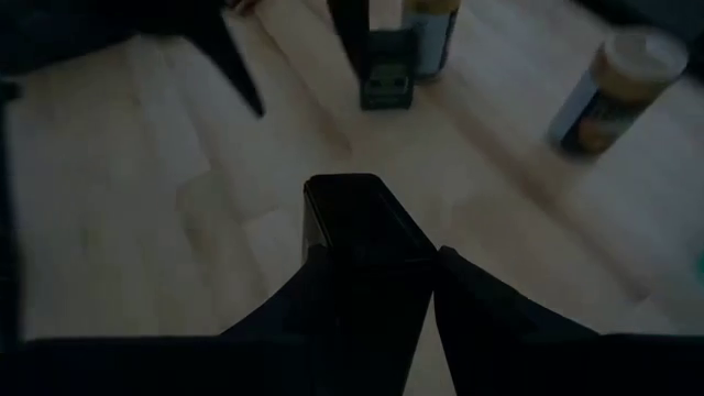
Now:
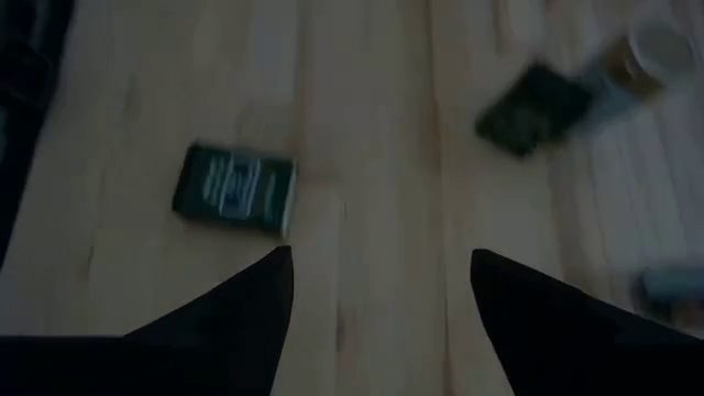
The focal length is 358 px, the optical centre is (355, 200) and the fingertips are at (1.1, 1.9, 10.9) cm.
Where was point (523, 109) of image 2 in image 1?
[376, 65]
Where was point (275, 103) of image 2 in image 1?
[197, 177]
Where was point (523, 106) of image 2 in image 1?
[374, 62]
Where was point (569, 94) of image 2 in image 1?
[404, 39]
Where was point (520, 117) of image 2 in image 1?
[378, 72]
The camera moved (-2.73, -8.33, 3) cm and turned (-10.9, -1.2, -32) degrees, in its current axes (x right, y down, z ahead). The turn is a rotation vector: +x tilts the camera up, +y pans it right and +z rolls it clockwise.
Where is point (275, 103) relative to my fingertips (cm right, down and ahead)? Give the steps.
Match in image 1: (197, 177)
Lens distortion: small
Corrected for the turn = (197, 177) rotated by (10.9, 1.2, 32) degrees = (254, 28)
Disparity in y = 28 - 103 = -75 px
Pixels from centre = 28 - 200 = -172 px
Depth = (focal length × move down - pixels from centre × move ahead) / disparity = (358 × (-8.33) - (-172) × 3) / (-75) = (-2982.14 - (-516)) / (-75) = -2466.14 / (-75) = 32.9 cm
Right of the camera = (x - centre x) × depth / focal length = (275 - 355) × 32.9 / 358 = -7.4 cm
Down from the camera = (y - centre y) × depth / focal length = (103 - 200) × 32.9 / 358 = -8.9 cm
From the fingertips = (right, down, depth) - fingertips = (-7.4, -8.9, 32.9) - (1.1, 1.9, 10.9) = (-8.5, -10.8, 22.0) cm
If I closed now, would that point be between the fingertips? no
